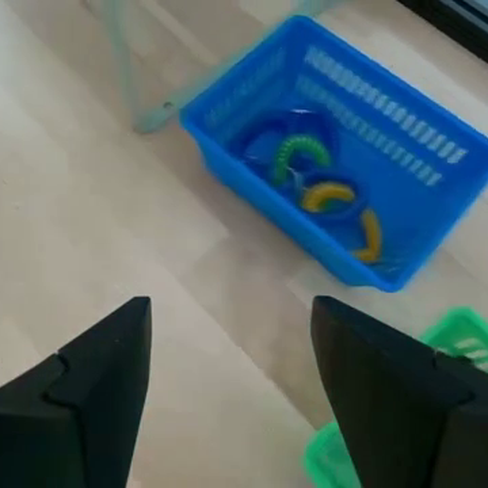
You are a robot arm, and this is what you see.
### Before approaching the green basket at column 469, row 344, how far must I move horizontally and vertically to be lined up in inches?
right by 5.1in, then down by 2.8in

### fingers to the blue basket at column 347, row 161 how far
(Unit: inches)
9.0in

### Looking at this photo, what's the depth of the green basket at column 469, row 344 in inches?
8.8in

